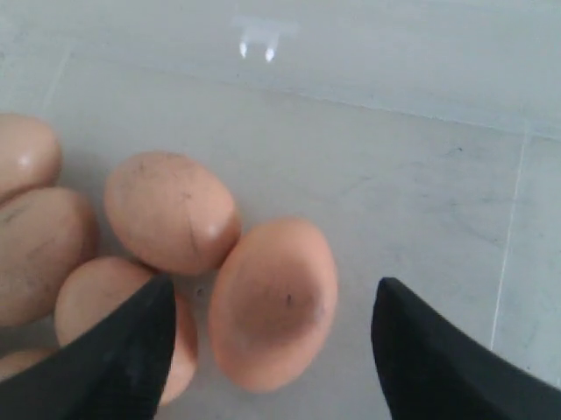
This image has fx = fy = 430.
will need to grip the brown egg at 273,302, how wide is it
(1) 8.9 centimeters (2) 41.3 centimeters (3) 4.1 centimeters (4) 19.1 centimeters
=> 3
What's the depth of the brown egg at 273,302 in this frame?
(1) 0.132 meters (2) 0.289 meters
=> 1
